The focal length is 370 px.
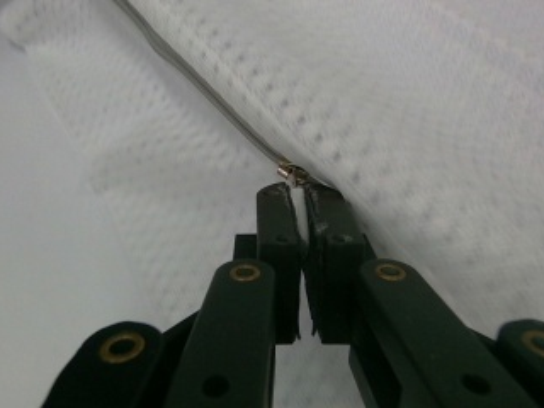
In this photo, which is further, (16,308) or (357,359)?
(16,308)

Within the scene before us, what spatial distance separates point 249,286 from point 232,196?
0.075 m

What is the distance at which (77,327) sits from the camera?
15.1 cm

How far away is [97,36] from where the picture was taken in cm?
19.4

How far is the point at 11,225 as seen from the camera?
0.585 feet

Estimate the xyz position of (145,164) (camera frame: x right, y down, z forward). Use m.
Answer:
(-0.055, -0.018, 0.162)

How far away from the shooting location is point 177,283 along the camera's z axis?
0.130m

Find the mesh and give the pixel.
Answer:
(466, 126)

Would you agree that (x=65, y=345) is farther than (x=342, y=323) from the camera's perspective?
Yes

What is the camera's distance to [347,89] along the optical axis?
13.5cm

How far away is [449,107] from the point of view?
13.9 centimetres

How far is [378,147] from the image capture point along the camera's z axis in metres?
0.109

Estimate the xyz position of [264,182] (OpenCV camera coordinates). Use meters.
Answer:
(-0.003, -0.008, 0.135)

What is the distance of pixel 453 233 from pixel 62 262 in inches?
6.16

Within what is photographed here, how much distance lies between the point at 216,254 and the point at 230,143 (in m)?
0.046

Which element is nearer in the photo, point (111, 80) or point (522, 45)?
point (522, 45)

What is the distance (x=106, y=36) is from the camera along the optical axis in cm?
19.1

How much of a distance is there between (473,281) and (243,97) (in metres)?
0.088
